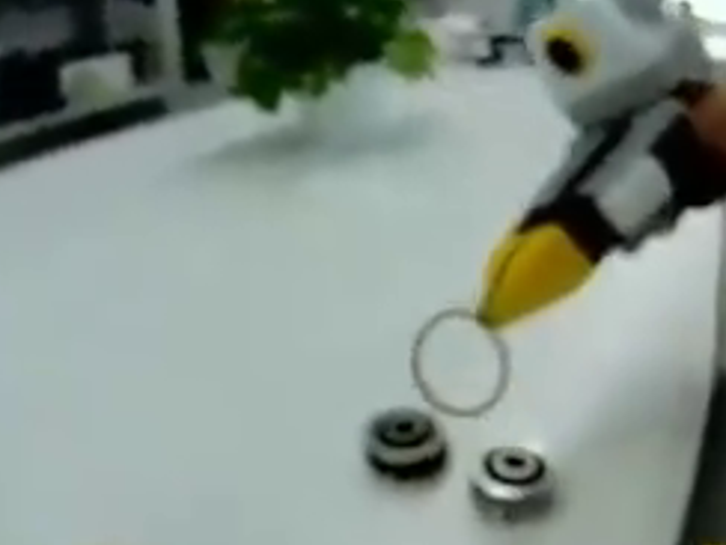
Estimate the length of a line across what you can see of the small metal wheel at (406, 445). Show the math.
Actual size: about 4.0 cm
Opposite edges: (364, 445), (444, 445)
Size in the image = 444 - 364 = 80 px
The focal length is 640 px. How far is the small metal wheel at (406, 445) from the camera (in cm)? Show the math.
Distance from the camera = focal length * actual size / size in the image = 640 * 4.0 / 80 = 32.0 cm
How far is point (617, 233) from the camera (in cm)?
26.0
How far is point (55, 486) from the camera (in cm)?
29.8
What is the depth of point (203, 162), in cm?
92.8
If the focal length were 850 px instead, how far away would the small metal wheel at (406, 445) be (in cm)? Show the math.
Distance from the camera = focal length * actual size / size in the image = 850 * 4.0 / 80 = 42.5 cm
